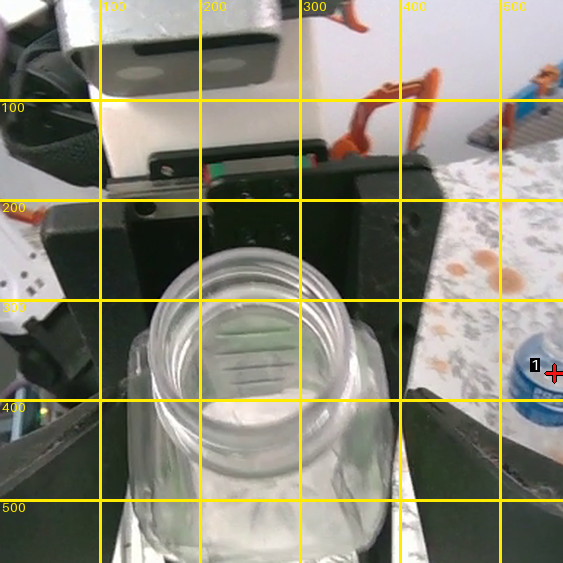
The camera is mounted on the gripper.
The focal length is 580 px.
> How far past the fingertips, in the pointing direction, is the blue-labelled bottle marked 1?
The gripper's remaining advance to be level with the blue-labelled bottle marked 1 is 163 millimetres.
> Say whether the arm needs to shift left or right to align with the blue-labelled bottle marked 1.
With respect to the fingers, the blue-labelled bottle marked 1 is located on the right.
